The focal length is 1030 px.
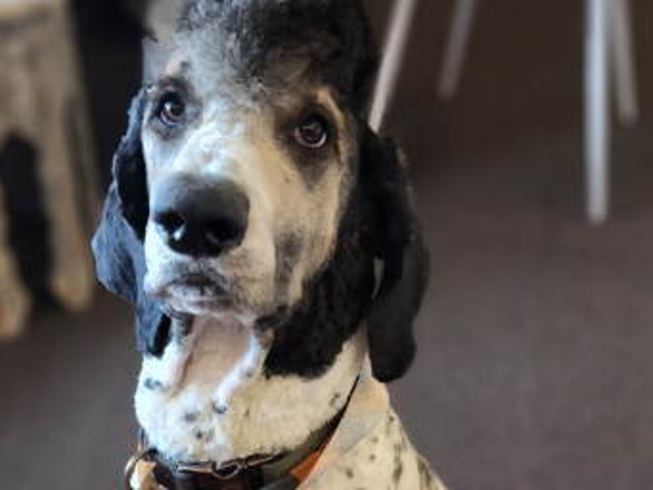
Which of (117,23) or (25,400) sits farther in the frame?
(117,23)

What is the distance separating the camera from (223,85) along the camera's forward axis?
0.61 metres

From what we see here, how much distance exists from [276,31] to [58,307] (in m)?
1.49

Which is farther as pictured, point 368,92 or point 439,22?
point 439,22

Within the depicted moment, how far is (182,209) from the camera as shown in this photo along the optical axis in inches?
21.3

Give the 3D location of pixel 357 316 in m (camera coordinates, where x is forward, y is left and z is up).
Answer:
(0.71, -0.02, -0.05)

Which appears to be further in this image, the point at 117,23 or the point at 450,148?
the point at 117,23

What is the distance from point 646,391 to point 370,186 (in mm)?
1218

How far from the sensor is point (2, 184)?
2267mm

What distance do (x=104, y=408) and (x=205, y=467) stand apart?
1.07 m

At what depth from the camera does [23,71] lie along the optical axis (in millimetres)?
1665

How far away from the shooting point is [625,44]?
2574 mm

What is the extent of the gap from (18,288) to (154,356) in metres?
1.27

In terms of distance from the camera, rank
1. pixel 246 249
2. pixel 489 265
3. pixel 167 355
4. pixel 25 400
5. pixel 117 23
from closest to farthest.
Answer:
pixel 246 249, pixel 167 355, pixel 25 400, pixel 489 265, pixel 117 23

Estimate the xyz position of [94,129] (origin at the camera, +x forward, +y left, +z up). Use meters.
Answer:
(2.58, 0.58, 0.29)

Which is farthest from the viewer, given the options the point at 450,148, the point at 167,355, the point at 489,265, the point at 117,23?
the point at 117,23

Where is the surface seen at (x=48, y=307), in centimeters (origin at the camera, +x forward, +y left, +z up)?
(199, 54, -12)

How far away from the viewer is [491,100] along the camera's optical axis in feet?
9.54

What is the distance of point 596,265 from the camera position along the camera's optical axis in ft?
6.95

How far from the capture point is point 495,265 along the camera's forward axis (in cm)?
212

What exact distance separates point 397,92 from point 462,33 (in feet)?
1.02

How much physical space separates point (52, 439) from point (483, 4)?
2397 millimetres

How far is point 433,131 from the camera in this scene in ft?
8.86
